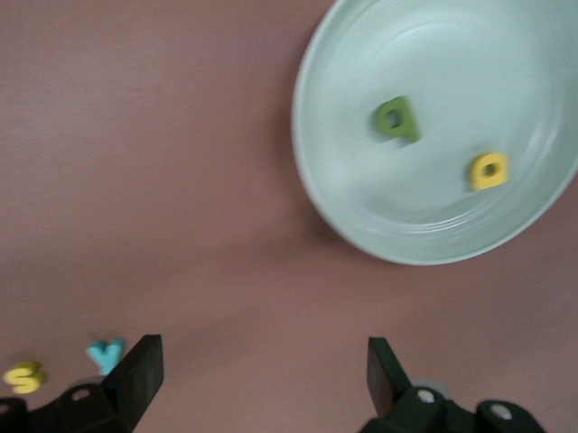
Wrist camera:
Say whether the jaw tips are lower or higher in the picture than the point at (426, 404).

The jaw tips are higher in the picture.

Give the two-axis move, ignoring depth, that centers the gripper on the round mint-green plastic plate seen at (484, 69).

Adjust 140 millimetres to the right and 150 millimetres up.

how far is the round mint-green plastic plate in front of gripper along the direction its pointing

Roughly 83 millimetres.

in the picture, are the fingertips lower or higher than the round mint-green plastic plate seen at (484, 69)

The fingertips are lower in the picture.

